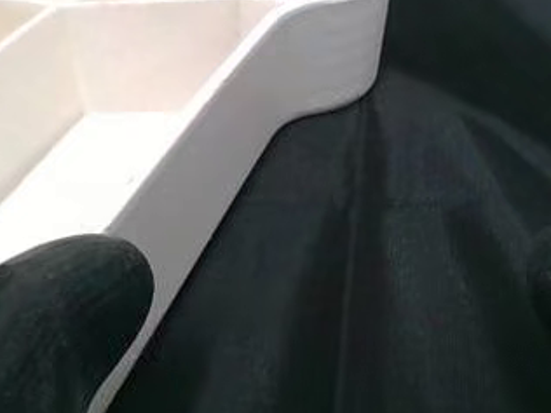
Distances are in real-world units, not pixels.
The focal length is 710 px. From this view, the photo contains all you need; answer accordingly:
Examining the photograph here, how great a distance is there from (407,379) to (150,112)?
100mm

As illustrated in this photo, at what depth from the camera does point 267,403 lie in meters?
0.11

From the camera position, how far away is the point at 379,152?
0.17 m

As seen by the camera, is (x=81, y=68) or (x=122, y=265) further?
(x=81, y=68)

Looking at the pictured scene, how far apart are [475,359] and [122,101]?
11.0 centimetres

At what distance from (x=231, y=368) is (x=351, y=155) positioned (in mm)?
70

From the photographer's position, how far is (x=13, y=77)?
0.17 metres

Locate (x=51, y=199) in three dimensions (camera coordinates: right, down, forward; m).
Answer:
(-0.060, -0.002, 0.189)

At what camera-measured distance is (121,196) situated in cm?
14.2

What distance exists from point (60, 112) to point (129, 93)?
18 millimetres

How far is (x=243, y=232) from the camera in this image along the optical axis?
0.483 feet

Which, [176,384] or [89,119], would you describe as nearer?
[176,384]

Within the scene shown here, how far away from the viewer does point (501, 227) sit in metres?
0.14

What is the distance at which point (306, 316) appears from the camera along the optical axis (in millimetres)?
127

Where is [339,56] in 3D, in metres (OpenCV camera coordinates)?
(0.016, -0.038, 0.177)

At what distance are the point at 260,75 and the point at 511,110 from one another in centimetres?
6.7

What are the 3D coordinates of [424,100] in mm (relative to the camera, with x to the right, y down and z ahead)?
(40, -29, 188)

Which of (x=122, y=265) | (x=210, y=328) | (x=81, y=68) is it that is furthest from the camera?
(x=81, y=68)

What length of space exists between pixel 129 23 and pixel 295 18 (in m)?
0.04

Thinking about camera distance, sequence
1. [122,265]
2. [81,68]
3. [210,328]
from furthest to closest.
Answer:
[81,68]
[210,328]
[122,265]

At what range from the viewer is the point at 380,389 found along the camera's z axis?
113mm

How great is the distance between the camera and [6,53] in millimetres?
187

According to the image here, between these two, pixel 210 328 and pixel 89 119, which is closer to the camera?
pixel 210 328
